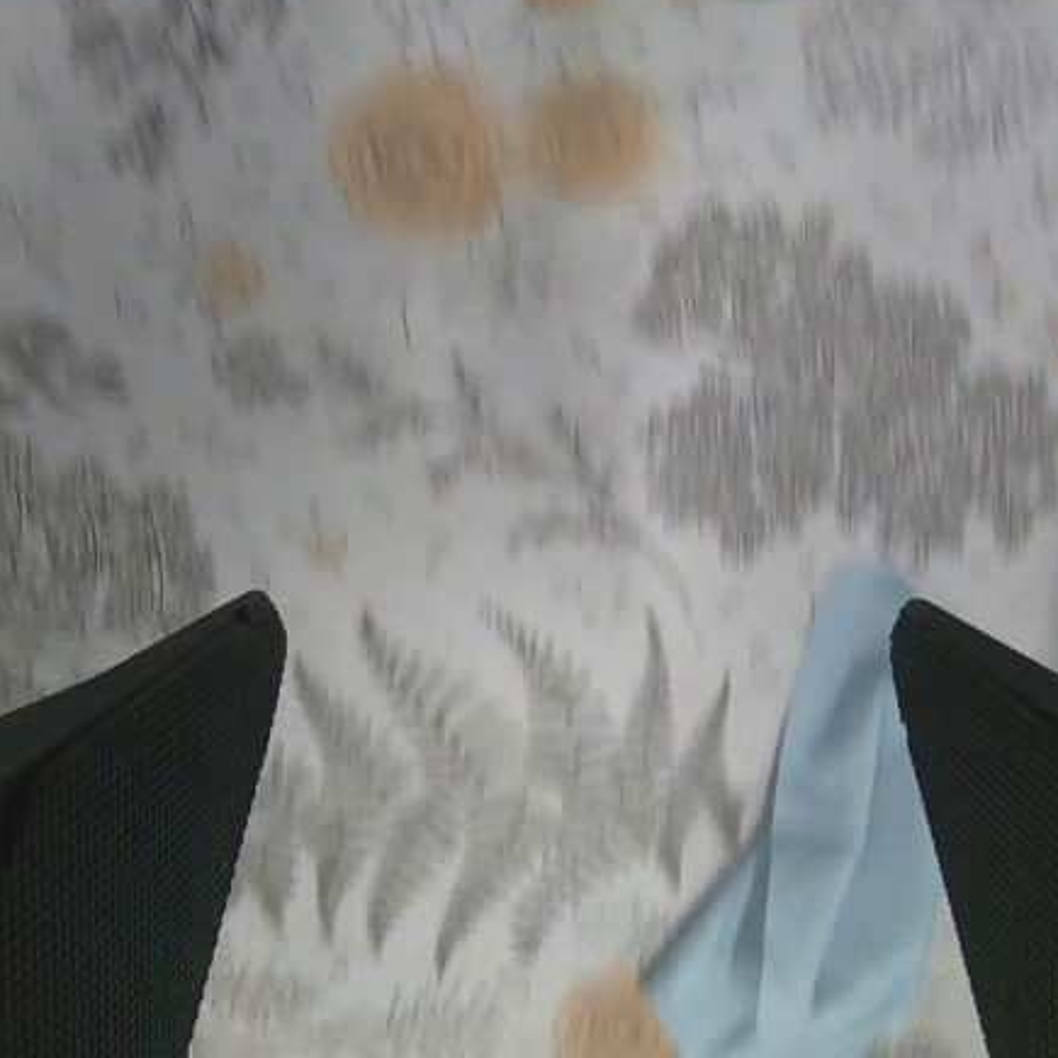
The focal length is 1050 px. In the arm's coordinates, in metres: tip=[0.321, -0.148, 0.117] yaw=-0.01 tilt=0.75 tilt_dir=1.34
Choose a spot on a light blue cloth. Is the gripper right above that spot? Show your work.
Light blue cloth: at (784, 978)
Where the gripper would land: (507, 496)
Gap right in the image ≈ 0.070 m
Gap up in the image ≈ -0.128 m
Image right, in the arm's axes = (cos(yaw), sin(yaw)) = (cos(-0.01), sin(-0.01)) = (1.000, -0.010)
Image up, in the arm's axes = (-sin(yaw), cos(yaw)) = (0.010, 1.000)
Move = gap right * image right + gap up * image up = 0.070 * (1.000, -0.010) + (-0.128) * (0.010, 1.000) = (0.069, -0.129) m
Goal = tip + move = (0.321, -0.148) + (0.069, -0.129) = (0.390, -0.277) m
Distance to move = sqrt(0.069^2 + (-0.129)^2) = 0.146 m
Lined up (within 0.02 m)? 0.146 >= 0.02, so no
